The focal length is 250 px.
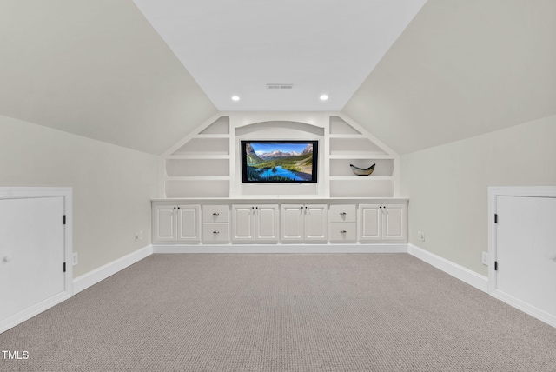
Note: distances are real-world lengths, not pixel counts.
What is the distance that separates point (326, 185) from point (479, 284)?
241cm

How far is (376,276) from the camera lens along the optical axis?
2.98 metres

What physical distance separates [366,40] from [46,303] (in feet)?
12.2

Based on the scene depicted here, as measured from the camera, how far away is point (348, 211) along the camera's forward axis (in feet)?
13.3

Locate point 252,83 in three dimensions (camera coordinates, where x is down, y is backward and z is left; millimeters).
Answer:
(-1323, -3230, 329)

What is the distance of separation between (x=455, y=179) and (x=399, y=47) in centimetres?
168

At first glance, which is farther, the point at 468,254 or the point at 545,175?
the point at 468,254

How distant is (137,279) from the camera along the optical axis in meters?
2.91

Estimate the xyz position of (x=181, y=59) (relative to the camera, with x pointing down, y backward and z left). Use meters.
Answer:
(-1.32, -2.62, 1.01)

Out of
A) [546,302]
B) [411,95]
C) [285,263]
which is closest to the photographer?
[546,302]

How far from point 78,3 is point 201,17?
0.79 meters

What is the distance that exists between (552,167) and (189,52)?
129 inches

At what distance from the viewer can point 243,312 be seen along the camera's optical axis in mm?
2121

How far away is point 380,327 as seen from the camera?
1.89 m

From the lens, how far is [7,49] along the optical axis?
1.57 m

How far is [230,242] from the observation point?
4.09 m

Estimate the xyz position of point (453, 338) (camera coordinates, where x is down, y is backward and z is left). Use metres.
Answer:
(1.06, -1.75, -1.23)

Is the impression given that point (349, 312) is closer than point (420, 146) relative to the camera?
Yes

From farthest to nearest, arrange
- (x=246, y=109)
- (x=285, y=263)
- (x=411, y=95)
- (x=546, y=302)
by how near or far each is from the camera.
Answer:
(x=246, y=109) → (x=285, y=263) → (x=411, y=95) → (x=546, y=302)

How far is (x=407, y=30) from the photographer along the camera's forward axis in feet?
6.99

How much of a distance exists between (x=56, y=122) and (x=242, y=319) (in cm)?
239

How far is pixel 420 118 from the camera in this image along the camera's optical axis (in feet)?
10.1
